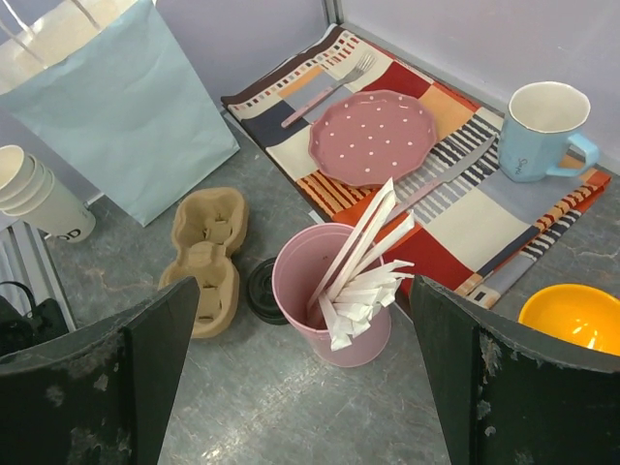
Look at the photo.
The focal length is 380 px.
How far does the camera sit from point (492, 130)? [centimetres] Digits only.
56.3
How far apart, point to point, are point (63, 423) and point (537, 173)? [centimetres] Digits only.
54.4
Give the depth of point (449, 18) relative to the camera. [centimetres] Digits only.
59.8
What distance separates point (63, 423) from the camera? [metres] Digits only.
0.068
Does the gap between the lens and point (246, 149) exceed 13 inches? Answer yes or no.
Yes.
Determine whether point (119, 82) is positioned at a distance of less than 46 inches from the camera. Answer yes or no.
Yes.
